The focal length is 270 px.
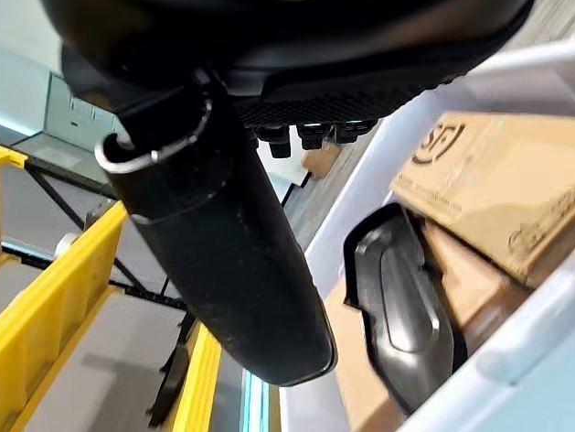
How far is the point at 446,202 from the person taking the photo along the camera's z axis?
1.010 feet

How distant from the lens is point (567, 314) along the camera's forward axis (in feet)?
0.516

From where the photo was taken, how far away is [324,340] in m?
0.085

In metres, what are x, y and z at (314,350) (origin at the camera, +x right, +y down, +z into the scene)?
(0.008, 0.041, 0.082)

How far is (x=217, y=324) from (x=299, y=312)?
2.1 centimetres

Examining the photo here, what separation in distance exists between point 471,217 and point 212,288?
29.2cm

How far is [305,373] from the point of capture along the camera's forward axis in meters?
0.088

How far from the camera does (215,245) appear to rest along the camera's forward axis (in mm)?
55

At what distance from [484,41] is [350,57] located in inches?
0.82

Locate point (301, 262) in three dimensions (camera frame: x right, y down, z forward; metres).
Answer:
(0.004, 0.012, 0.071)

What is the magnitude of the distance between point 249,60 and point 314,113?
0.026m

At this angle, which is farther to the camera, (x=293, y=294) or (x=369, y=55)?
(x=293, y=294)

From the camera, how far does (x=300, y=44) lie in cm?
4.5

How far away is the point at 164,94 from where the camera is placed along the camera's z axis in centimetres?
4.7

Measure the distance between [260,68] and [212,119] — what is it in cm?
1.2

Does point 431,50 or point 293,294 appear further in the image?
point 293,294

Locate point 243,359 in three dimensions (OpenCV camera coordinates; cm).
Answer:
(-1.3, 4.2, 8.0)

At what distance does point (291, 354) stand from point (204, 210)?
2.11 inches

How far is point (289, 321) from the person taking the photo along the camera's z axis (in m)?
0.072

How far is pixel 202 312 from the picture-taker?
0.066 meters
